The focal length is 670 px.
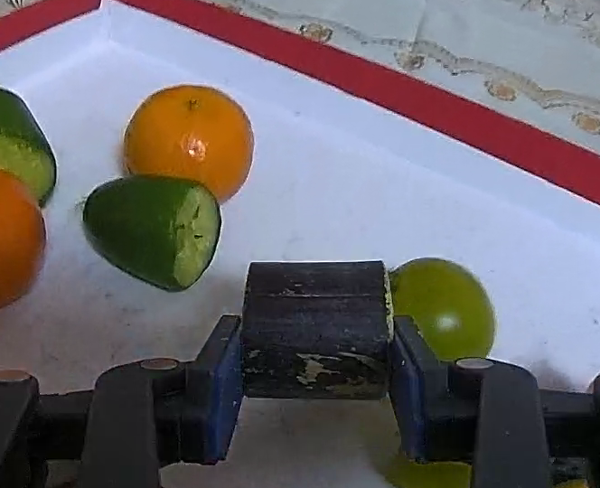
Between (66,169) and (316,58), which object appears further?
(316,58)

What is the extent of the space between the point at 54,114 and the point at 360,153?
126mm

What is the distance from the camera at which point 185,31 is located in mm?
290

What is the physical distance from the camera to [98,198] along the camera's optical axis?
0.195 m

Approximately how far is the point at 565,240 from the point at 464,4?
0.243 metres

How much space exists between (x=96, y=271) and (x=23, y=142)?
46 millimetres

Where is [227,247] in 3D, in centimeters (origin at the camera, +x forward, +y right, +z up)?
(22.1, -2.4, -0.1)

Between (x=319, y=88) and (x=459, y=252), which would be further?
(x=319, y=88)

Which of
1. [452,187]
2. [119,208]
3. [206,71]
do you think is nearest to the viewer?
[119,208]

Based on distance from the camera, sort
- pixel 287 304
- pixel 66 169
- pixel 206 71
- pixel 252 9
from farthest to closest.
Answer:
1. pixel 252 9
2. pixel 206 71
3. pixel 66 169
4. pixel 287 304

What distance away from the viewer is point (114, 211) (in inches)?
7.53

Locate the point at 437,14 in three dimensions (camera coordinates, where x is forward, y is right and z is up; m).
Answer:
(0.409, 0.088, 0.146)

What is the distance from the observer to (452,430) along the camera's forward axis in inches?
3.74

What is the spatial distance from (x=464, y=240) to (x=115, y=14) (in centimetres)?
19.1

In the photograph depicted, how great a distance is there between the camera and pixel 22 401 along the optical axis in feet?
0.271

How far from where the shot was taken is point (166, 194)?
190mm

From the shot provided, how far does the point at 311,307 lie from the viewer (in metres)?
0.134

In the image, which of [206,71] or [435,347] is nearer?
[435,347]

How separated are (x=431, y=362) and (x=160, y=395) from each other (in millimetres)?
44

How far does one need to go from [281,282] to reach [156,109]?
9.9cm

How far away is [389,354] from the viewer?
0.128 meters

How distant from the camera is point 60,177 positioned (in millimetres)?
231

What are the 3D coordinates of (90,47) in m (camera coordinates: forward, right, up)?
(0.301, -0.100, 0.092)
